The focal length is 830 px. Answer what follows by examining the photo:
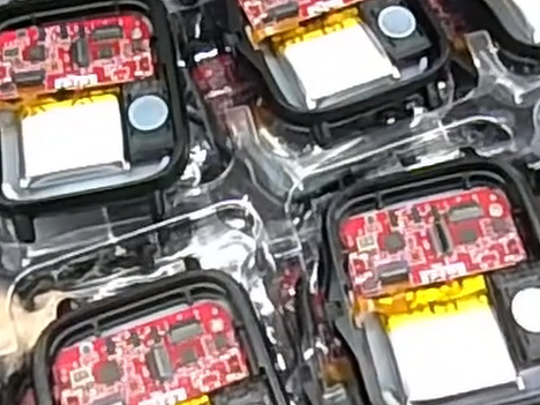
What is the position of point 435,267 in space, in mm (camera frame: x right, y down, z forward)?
(28, 11, 146)

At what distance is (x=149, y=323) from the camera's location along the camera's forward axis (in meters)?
0.14

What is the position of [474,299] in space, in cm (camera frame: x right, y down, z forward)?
(3.4, 1.6, 14.4)

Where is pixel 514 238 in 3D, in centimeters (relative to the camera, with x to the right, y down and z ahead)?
(4.2, 0.6, 14.6)

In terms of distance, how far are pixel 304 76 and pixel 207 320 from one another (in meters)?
0.05

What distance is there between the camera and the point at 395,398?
0.14 meters

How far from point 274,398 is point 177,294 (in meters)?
0.02

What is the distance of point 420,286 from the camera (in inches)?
5.70

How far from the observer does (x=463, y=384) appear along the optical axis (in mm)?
139

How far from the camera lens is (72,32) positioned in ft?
0.51

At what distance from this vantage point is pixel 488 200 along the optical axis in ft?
0.49

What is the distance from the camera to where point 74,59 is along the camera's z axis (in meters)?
0.15

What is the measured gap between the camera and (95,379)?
13.8cm

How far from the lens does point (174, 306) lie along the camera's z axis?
14.4 centimetres
